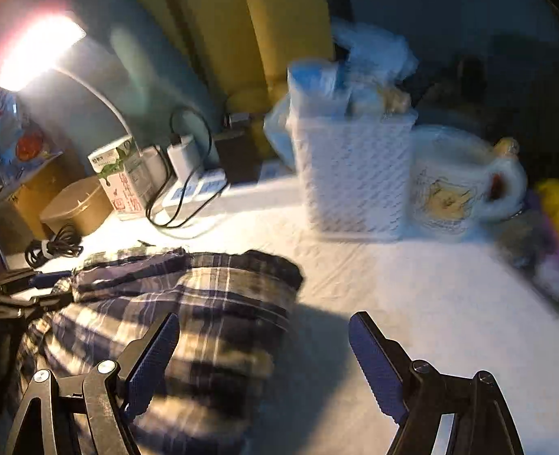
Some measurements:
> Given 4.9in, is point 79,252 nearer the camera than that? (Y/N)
N
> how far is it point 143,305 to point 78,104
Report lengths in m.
Around 0.340m, point to point.
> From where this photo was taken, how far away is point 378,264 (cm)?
About 20.0cm.
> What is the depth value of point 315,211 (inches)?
That's 8.4in.
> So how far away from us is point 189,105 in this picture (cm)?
I'd say 24.7cm.
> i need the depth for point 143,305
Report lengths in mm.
Depth: 135mm.
